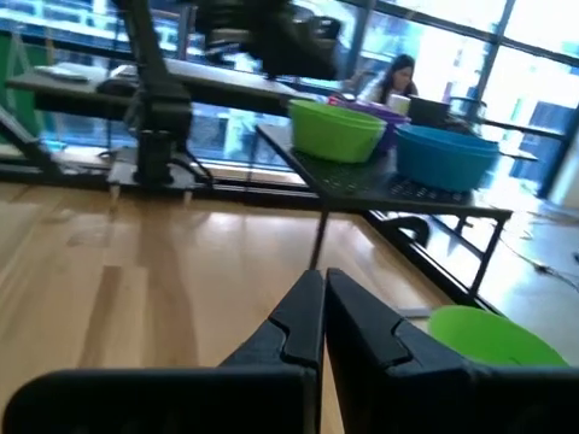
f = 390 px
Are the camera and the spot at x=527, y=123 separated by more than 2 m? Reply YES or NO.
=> YES.
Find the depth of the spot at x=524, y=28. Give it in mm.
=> Somewhere near 3808 mm.
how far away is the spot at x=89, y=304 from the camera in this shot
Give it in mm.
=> Approximately 356 mm.
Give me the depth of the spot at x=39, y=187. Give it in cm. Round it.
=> 57 cm.
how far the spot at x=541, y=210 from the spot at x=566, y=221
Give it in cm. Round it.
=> I get 29 cm.
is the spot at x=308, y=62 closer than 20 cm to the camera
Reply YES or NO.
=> NO.
